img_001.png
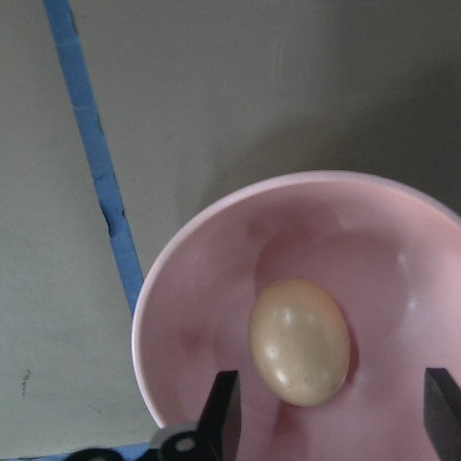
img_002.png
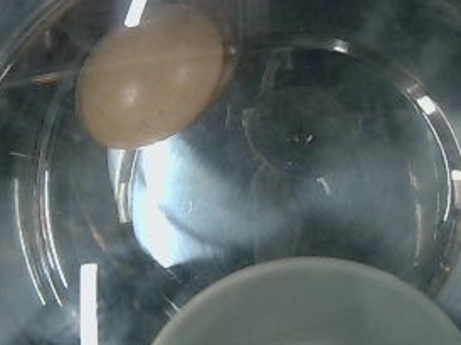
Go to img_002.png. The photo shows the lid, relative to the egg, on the right.
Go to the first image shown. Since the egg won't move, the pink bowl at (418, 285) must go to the left in the image to meet it.
